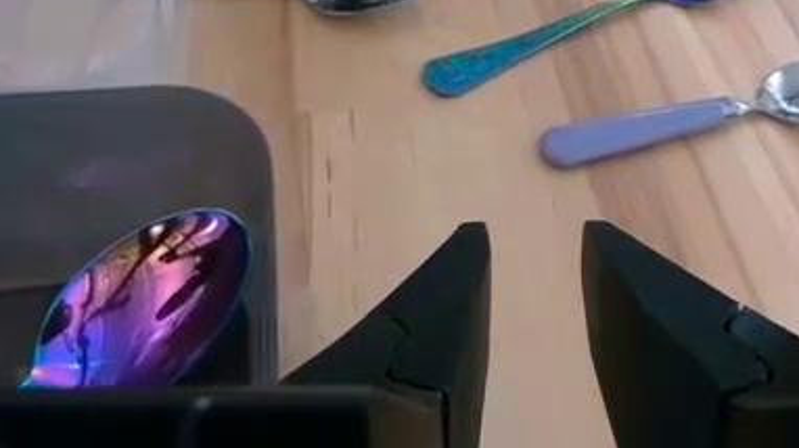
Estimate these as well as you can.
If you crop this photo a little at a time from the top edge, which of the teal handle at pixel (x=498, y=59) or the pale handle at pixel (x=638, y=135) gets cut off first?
the teal handle
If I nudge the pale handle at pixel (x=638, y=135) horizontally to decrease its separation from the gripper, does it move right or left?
left
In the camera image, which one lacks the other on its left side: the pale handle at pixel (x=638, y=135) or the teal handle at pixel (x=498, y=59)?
the teal handle
